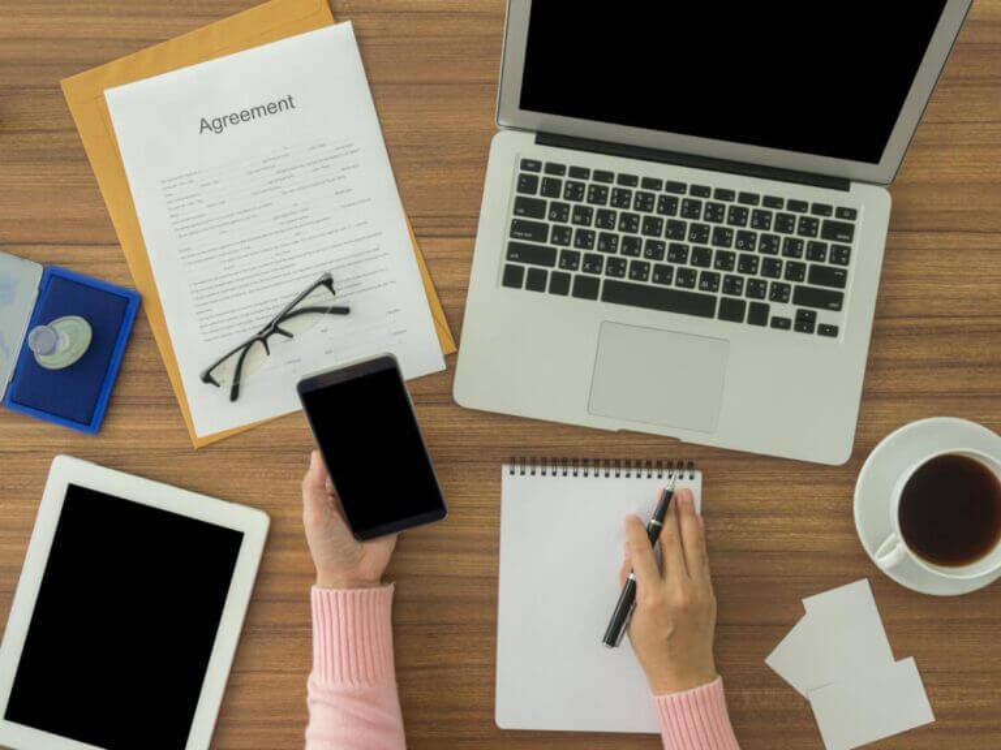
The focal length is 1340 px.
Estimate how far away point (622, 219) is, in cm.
106.7
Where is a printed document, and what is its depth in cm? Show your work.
Pixel: (270, 215)
Endpoints: (231, 55), (297, 406)
Size in pixels = sqrt((297 - 231)^2 + (406 - 55)^2) = 357 px
Actual size: about 29.2 cm
Distance from the camera = focal length * actual size / size in pixels = 1340 * 29.2 / 357 = 109.6 cm
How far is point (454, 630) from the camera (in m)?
1.080
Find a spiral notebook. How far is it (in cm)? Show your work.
Pixel: (571, 593)
Endpoints: (558, 728), (581, 462)
Size in pixels = sqrt((581 - 558)^2 + (728 - 462)^2) = 267 px
Actual size: about 21.4 cm
Distance from the camera = focal length * actual size / size in pixels = 1340 * 21.4 / 267 = 107.4 cm
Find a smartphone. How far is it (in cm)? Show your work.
Pixel: (373, 447)
Endpoints: (340, 367), (406, 527)
Size in pixels = sqrt((406 - 340)^2 + (527 - 367)^2) = 173 px
Actual size: about 13.2 cm
Distance from the camera = focal length * actual size / size in pixels = 1340 * 13.2 / 173 = 102.2 cm
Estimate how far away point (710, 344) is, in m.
1.067
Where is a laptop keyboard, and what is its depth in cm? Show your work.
Pixel: (678, 248)
Endpoints: (511, 222), (847, 274)
Size in pixels = sqrt((847 - 511)^2 + (274 - 222)^2) = 340 px
Actual size: about 27.1 cm
Distance from the camera = focal length * actual size / size in pixels = 1340 * 27.1 / 340 = 106.8 cm
